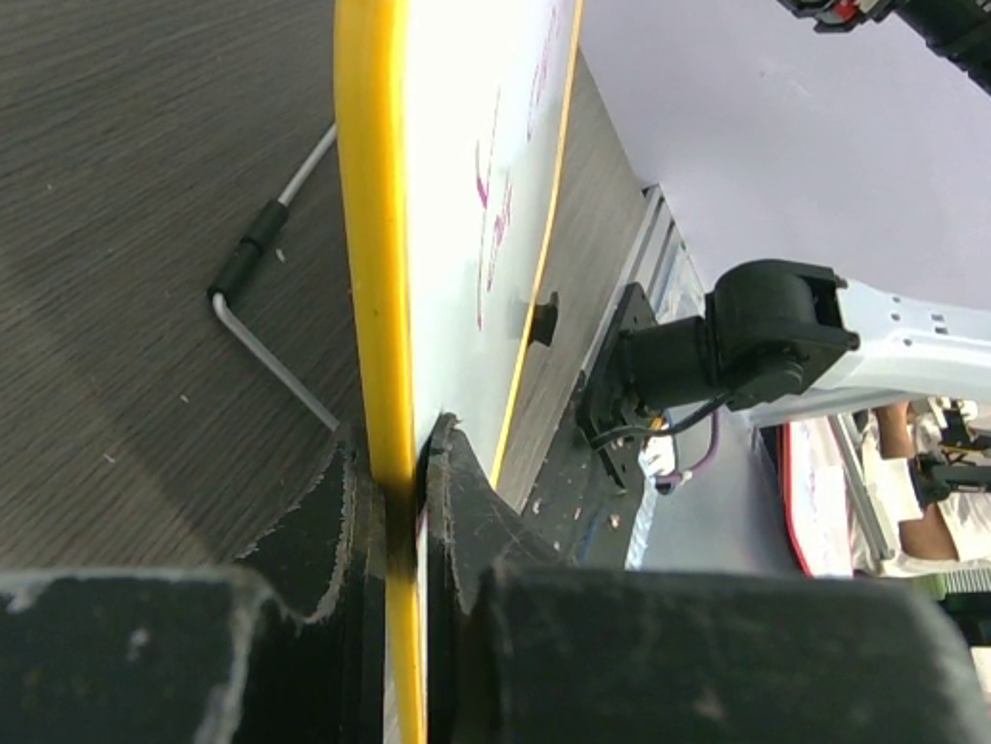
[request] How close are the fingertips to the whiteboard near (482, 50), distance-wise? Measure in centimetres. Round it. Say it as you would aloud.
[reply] seven centimetres
